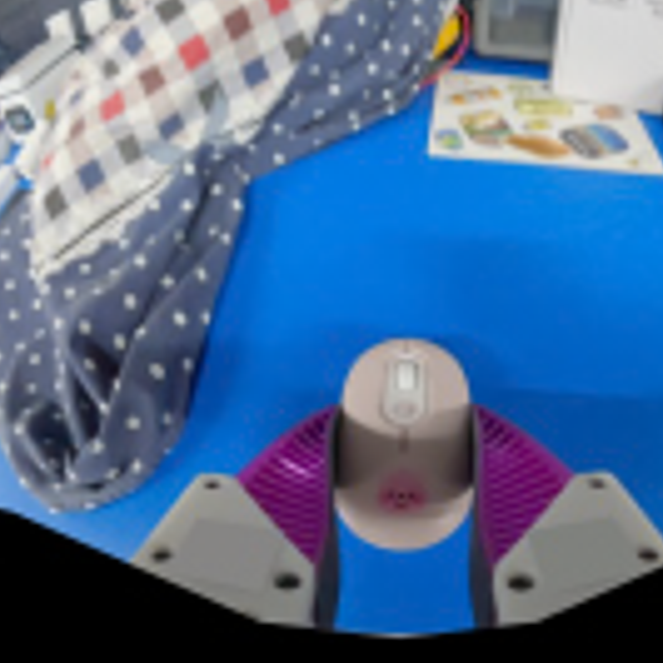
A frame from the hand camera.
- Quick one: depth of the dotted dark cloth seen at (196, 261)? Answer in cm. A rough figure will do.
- About 27 centimeters from the camera.
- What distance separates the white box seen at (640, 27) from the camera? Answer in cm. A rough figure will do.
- Roughly 24 centimeters from the viewpoint.
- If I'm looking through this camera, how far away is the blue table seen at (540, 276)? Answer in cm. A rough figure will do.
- It's 25 centimeters away.
